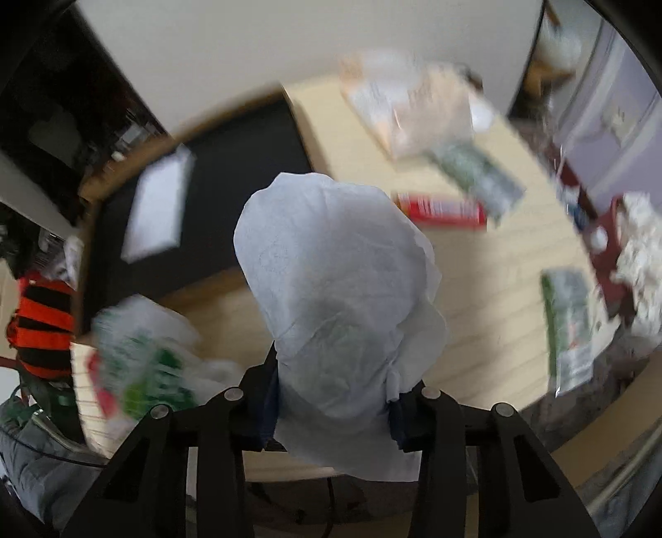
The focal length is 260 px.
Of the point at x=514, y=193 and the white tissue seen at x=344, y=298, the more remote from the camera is the point at x=514, y=193.
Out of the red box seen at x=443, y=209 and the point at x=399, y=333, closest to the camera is the point at x=399, y=333.
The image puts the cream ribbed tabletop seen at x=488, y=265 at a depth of 16 cm.
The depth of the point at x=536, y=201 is 17 cm.
